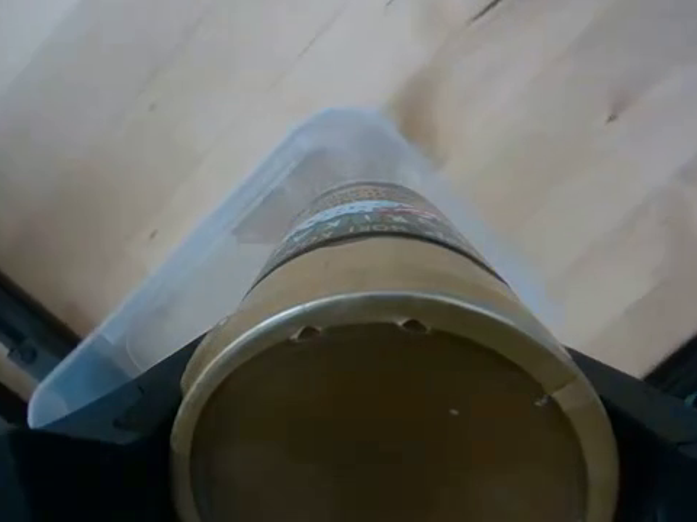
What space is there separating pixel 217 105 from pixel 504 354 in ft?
0.726

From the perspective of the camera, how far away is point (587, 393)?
0.064 meters

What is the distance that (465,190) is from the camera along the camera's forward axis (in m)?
0.267

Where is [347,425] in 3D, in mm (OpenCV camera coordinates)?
(0, 24, 67)

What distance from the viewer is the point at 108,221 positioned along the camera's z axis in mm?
252

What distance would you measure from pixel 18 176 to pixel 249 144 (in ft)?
0.416

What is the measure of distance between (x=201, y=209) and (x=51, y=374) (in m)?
0.123

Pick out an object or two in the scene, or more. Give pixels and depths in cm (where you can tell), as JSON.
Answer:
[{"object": "clear tray", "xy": [224, 261]}, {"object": "round tan-topped jar", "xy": [389, 364], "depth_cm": 6.4}]

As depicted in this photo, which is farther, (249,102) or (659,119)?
(659,119)

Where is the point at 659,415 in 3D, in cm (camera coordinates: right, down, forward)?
(4.3, 2.1, 6.8)

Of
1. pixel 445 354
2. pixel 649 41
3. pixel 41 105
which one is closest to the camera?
pixel 445 354

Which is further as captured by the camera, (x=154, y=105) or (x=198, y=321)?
(x=198, y=321)

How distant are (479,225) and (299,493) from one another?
0.736 ft

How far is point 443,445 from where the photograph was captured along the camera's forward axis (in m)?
0.068

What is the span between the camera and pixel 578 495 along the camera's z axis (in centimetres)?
7.0

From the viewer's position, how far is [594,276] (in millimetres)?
288

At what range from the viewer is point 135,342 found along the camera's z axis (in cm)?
27.0

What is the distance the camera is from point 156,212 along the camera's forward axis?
25.3 cm
